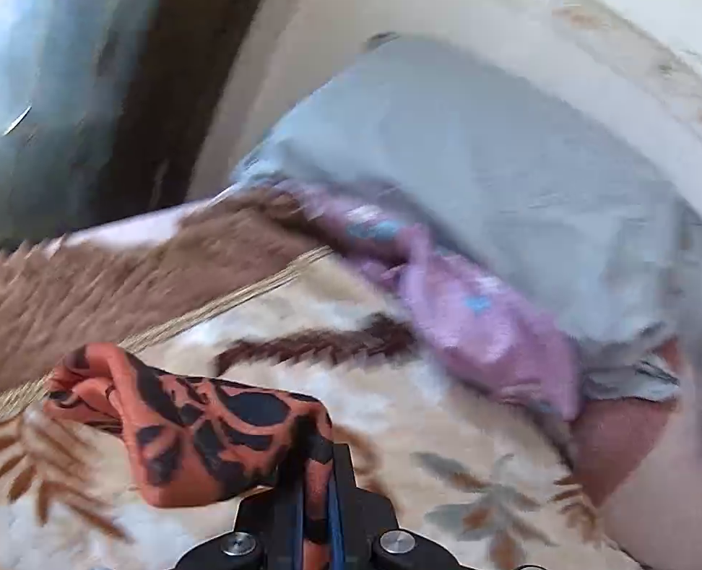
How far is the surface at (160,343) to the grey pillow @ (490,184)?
0.42 m
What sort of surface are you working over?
A bed with a patterned blanket
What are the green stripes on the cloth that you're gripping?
The cloth in the gripper has no green stripes; it's orange-red with black markings.
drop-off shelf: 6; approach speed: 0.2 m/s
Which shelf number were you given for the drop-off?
Shelf 6
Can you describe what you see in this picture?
A gripper holds a patterned cloth above a blanket with leaf designs, with a pillow and a crumpled purple cloth farther back.
